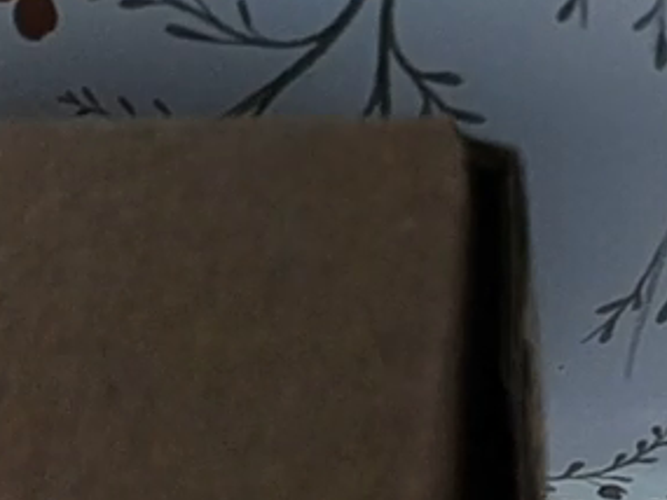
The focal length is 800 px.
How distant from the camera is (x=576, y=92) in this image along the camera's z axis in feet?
0.281

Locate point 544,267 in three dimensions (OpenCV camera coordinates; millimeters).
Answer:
(28, 3, 105)

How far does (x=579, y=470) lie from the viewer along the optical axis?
0.462 feet

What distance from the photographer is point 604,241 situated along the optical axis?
0.100m

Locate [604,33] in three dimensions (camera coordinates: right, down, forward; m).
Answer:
(0.029, -0.023, 0.080)

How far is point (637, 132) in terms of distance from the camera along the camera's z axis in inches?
3.45

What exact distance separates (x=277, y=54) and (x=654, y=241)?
0.176 feet

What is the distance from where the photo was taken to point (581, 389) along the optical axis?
0.123 meters

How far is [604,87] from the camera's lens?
0.277 ft

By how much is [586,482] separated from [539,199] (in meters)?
0.072

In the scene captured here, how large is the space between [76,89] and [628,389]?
94 mm

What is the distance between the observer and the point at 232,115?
98mm

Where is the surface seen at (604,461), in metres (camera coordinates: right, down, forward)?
(0.048, 0.040, 0.138)

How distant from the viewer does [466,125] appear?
9.2cm

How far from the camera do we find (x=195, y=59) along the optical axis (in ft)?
0.307
